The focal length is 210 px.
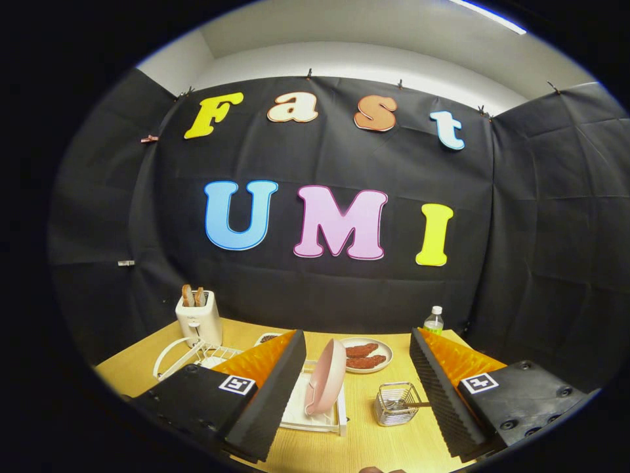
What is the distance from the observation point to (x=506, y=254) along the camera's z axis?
2.291 ft

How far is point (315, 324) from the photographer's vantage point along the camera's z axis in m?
0.819

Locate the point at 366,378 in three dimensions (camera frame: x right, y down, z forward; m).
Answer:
(0.114, 0.439, 0.447)

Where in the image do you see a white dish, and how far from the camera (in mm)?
(366,355), 560 mm

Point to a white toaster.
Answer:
(198, 317)

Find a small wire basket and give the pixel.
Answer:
(395, 403)

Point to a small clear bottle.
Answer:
(434,320)

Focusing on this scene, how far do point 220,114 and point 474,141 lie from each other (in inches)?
51.92

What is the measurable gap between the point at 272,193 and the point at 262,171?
0.383ft

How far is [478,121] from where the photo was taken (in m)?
0.788

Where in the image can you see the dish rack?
(314, 411)

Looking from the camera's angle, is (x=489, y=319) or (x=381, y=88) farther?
(x=381, y=88)

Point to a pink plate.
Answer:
(327, 376)

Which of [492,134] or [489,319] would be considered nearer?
[489,319]

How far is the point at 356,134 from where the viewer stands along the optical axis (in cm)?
81.3

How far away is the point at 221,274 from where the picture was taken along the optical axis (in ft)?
2.737

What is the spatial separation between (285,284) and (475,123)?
4.468ft

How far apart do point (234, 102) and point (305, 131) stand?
0.474 m

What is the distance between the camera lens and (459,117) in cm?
79.4

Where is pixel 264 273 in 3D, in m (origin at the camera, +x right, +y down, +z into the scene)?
(-0.206, 0.163, 0.825)

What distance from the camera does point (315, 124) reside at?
2.683ft

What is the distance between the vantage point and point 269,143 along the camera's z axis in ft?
2.705
